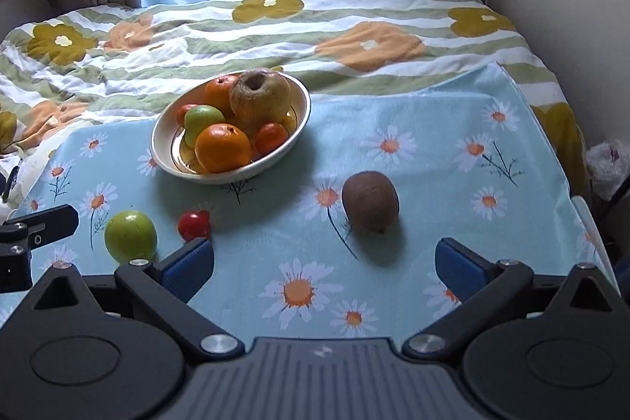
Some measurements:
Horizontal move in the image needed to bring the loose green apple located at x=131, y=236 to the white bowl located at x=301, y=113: right.
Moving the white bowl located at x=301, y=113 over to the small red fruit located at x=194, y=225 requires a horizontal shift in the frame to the left.
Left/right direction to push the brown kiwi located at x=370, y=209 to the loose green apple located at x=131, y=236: left.
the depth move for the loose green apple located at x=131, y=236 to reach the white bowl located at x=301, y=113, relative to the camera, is farther
